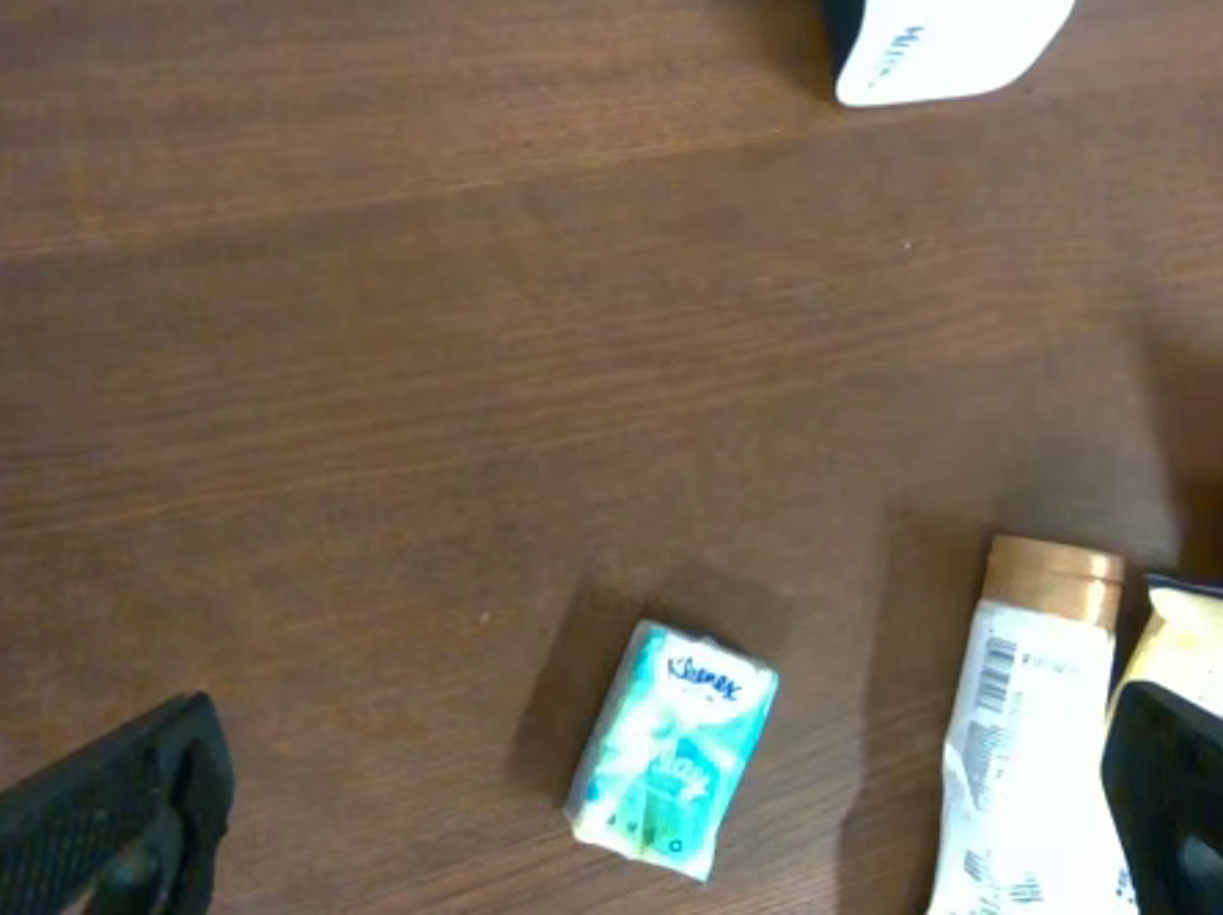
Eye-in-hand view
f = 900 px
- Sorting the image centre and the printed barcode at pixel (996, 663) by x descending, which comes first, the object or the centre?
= the object
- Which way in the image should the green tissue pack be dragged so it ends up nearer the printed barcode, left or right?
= right
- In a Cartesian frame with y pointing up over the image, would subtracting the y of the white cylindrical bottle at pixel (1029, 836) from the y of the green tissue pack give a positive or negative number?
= positive
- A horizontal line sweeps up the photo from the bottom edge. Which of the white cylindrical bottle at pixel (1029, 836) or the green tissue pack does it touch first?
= the white cylindrical bottle
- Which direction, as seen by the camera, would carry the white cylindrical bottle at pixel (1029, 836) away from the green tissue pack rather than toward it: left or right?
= right
